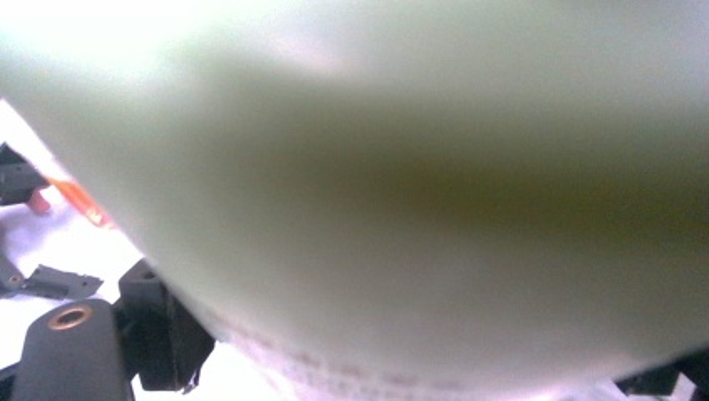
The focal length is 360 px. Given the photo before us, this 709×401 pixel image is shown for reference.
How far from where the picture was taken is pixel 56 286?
0.240m

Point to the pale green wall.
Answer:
(418,182)

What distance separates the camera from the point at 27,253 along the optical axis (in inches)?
11.33

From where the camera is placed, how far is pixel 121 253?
0.964 feet
